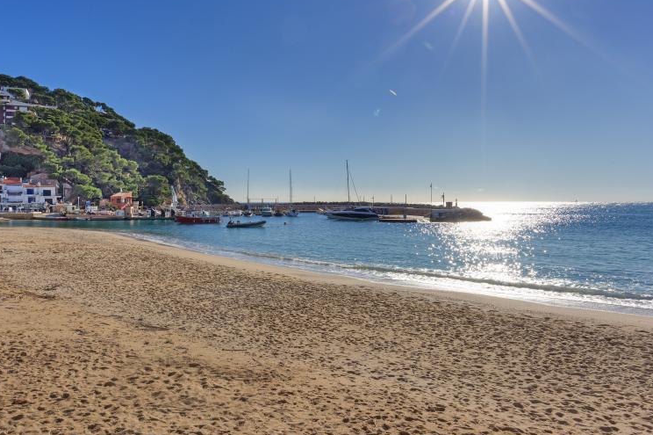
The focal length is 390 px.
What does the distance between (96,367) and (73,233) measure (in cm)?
4110

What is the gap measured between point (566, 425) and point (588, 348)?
503 cm

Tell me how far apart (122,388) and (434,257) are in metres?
29.5

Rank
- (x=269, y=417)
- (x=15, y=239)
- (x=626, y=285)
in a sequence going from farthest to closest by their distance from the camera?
(x=15, y=239) → (x=626, y=285) → (x=269, y=417)

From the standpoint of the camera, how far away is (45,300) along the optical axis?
12.4 m

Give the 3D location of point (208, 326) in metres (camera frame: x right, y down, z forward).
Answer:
(-3.36, 3.06, 10.87)

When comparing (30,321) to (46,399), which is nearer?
(46,399)

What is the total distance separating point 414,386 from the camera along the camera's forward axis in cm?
760

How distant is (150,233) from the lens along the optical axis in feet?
173

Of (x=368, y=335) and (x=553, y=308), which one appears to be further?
(x=553, y=308)

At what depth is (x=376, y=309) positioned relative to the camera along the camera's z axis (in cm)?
1363

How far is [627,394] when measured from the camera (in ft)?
25.9

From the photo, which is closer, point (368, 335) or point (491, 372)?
point (491, 372)

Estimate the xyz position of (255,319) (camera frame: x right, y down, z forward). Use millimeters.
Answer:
(-2200, 3105, 11888)

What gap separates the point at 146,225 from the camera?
70.6 meters

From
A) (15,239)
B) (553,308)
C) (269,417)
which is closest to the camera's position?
(269,417)

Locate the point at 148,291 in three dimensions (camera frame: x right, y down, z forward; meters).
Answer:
(-7.04, 2.91, 15.00)

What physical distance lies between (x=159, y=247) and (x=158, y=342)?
27767 mm

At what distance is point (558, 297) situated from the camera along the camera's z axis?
1845 cm

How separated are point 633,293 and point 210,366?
2002 centimetres

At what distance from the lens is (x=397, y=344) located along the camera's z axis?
1010 cm

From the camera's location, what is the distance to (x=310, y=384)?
289 inches

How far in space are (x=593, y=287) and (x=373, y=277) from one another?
11048 mm
